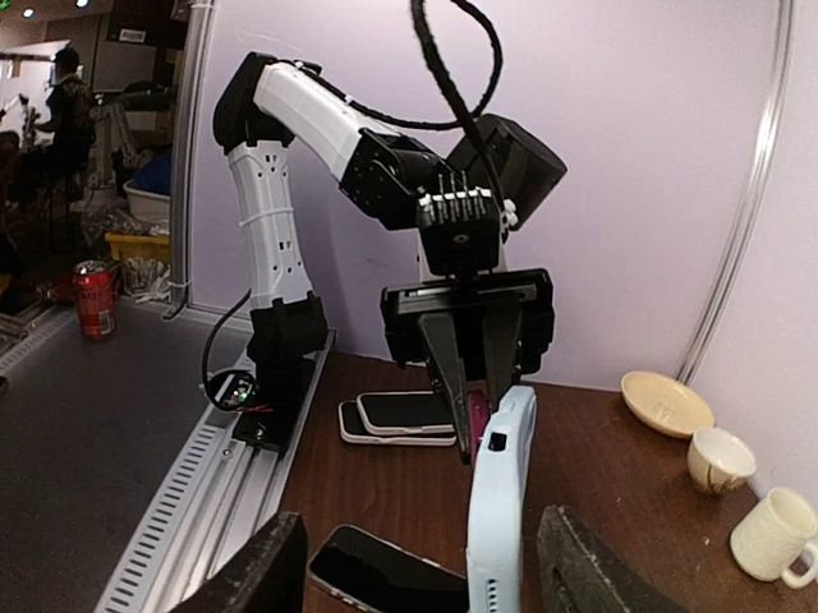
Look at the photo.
Question: Check: the phone at x=362, y=568 lies to the left of the end effector? (yes/no)
Answer: Yes.

Question: From the tips of the fingers, how far forward along the approach axis is the phone at x=362, y=568, in millimeters? A rough figure will do.
Answer: 155 mm.

Question: Looking at the wrist feed, should the fingers be moved up or down to point at the phone at x=362, y=568?
Answer: Down.

